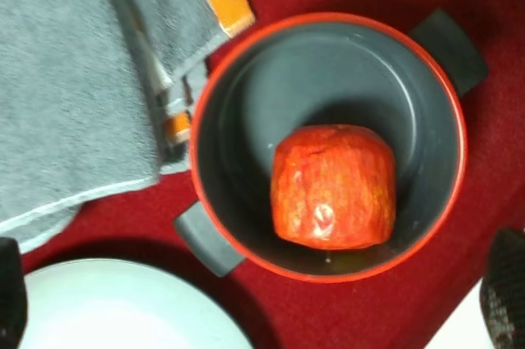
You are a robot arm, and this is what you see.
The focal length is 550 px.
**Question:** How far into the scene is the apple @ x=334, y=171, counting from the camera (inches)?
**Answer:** 11.2 in.

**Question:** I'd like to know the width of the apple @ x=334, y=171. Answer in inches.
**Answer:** 2.6 in.

